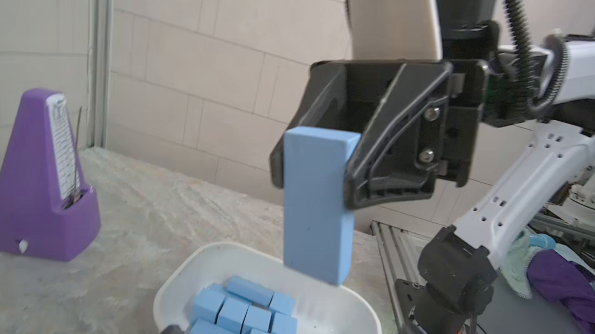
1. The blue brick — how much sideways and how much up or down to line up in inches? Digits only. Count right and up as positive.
[0.4, 0.3]
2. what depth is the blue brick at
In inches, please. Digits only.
5.2
